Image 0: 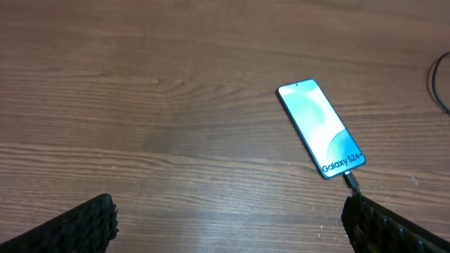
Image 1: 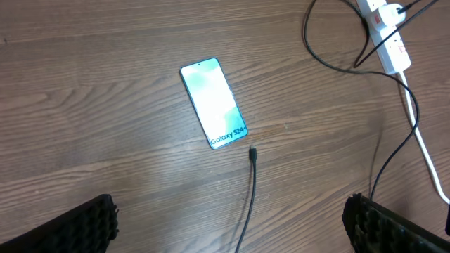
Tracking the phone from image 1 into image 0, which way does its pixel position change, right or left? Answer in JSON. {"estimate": "right"}
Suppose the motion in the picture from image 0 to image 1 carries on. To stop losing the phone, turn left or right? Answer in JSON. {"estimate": "left"}
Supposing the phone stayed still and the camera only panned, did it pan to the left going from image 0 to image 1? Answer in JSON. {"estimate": "no"}
